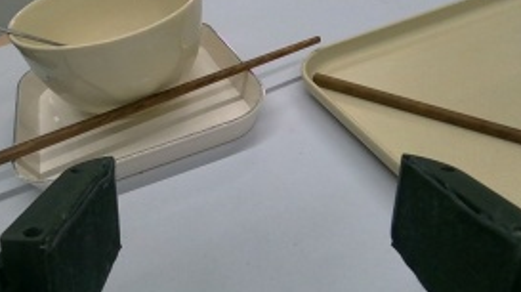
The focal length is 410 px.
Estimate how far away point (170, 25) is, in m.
0.223
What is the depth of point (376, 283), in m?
0.163
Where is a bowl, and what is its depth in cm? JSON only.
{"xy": [123, 18], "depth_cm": 30.7}
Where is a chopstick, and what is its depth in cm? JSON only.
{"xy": [476, 125], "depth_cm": 21.2}
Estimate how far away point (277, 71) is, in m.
0.291
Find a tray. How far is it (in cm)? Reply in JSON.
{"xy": [506, 58], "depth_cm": 25.6}
